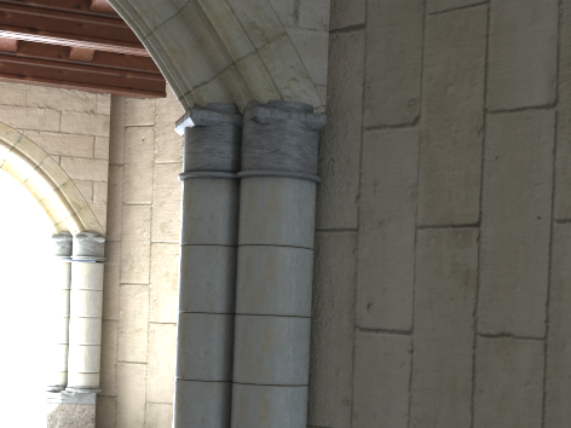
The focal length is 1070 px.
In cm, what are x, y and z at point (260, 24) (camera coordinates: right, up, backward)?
(-8, 62, -366)

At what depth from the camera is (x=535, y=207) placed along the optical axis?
3.14 metres

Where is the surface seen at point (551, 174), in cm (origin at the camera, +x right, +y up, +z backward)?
(77, 12, -312)

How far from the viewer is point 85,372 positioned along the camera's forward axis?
9046 millimetres

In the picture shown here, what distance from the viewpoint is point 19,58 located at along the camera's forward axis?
9051mm

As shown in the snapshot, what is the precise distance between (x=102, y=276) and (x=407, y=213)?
6.10m

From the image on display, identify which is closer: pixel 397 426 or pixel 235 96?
pixel 397 426

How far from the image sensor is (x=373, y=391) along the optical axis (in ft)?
11.5

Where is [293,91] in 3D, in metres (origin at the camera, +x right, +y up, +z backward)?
(0.03, 0.40, -3.67)

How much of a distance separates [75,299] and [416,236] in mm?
6125

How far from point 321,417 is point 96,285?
577 centimetres

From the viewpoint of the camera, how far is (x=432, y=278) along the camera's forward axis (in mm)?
3378

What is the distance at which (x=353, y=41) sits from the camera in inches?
147

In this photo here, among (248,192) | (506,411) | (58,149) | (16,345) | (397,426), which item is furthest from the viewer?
(16,345)

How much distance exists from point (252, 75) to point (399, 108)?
1.63 ft

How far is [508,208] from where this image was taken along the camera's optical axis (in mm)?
3206

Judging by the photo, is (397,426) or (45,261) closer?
(397,426)

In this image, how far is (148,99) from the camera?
9.45 meters

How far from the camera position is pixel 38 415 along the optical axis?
37.7ft

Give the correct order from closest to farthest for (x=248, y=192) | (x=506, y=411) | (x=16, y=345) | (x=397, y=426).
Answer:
1. (x=506, y=411)
2. (x=397, y=426)
3. (x=248, y=192)
4. (x=16, y=345)

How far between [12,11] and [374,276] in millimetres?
4821

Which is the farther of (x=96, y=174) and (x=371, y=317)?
(x=96, y=174)

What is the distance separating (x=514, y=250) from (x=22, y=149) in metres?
6.61
